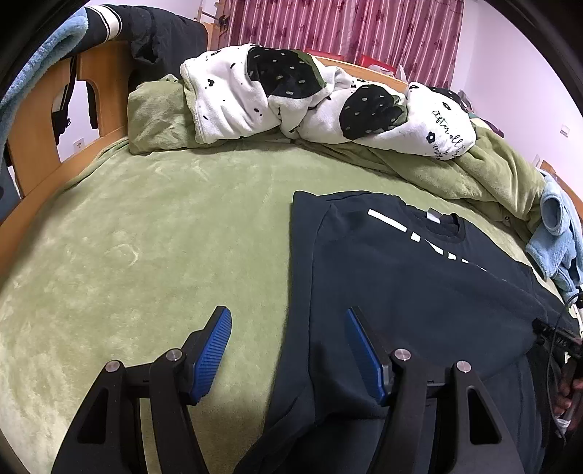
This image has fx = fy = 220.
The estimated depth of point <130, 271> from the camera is 19.1 cm.
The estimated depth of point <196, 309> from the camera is 17.9 cm.
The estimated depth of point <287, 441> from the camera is 11.0 cm.
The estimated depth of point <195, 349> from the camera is 7.9 cm.
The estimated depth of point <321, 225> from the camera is 25.0 cm.
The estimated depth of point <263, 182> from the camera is 33.8 cm.
